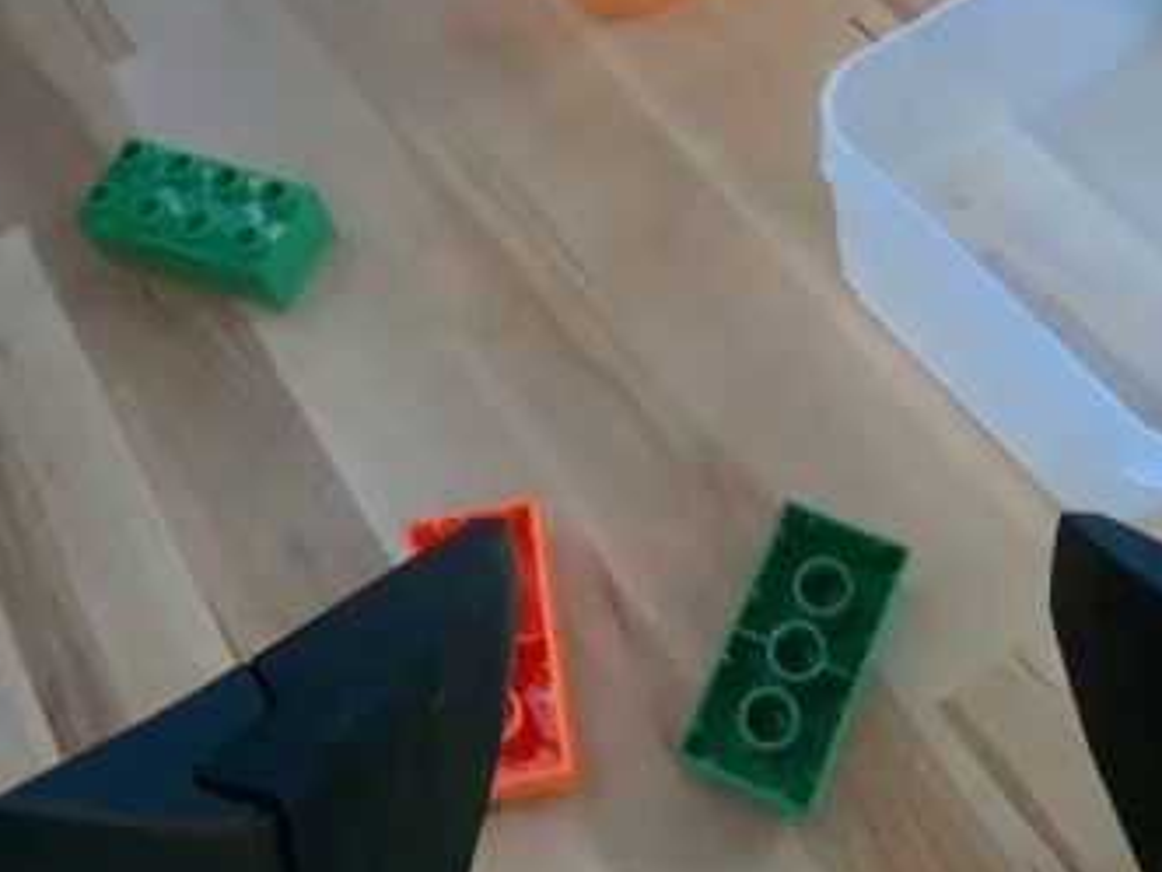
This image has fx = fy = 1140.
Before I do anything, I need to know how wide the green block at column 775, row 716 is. about 3.0 centimetres
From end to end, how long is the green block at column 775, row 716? about 6.3 centimetres
